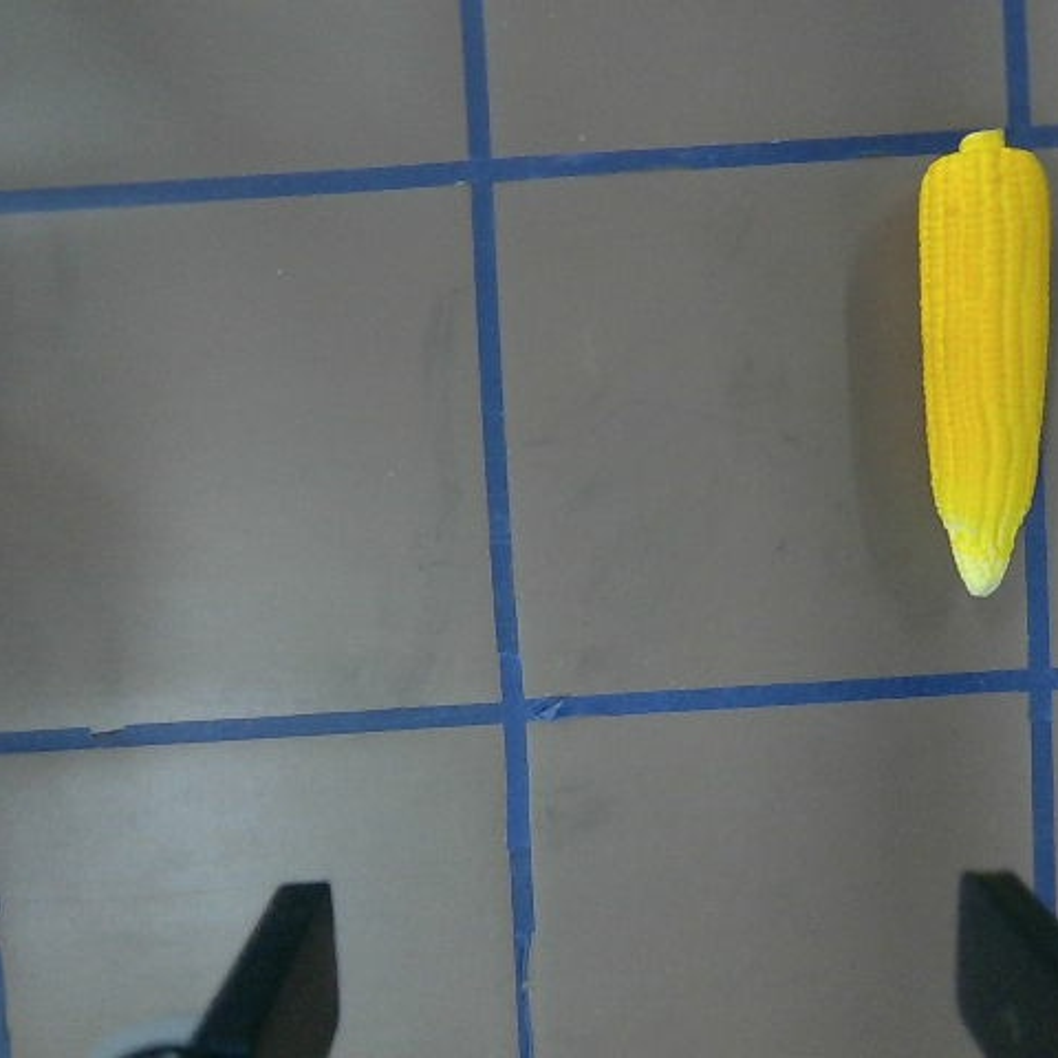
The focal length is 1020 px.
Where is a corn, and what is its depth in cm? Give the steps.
Location: (984, 355)
Opposite edges: (985, 131), (985, 596)
Size in pixels = 596 - 131 = 465 px
True size ~ 18.9 cm
Depth = focal length * true size / size in pixels = 1020 * 18.9 / 465 = 41.5 cm
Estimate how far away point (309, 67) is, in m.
0.440
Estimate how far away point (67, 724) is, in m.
0.459
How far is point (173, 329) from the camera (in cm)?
44.7
